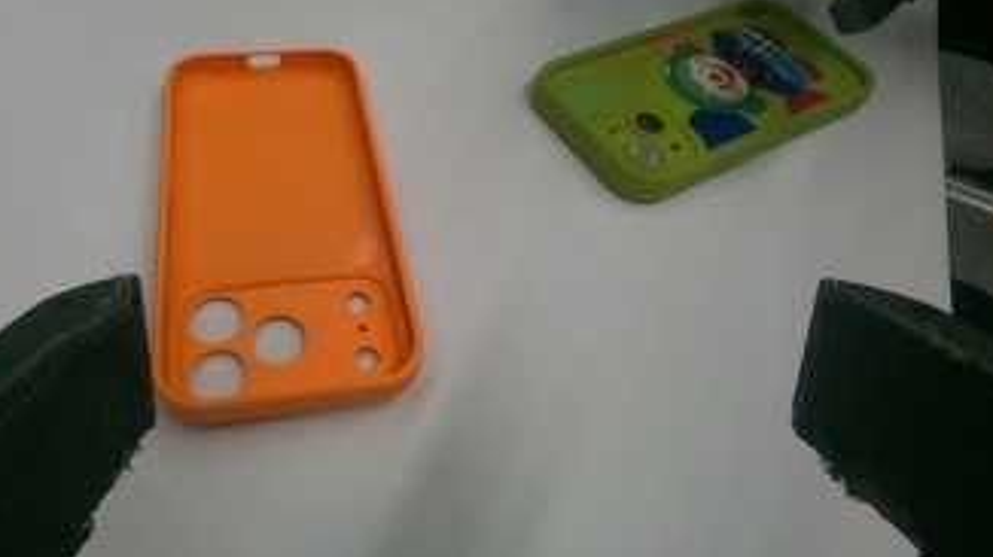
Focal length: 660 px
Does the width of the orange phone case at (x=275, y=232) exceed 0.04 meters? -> Yes.
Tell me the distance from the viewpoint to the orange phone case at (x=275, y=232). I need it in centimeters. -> It's about 22.5 centimeters away.
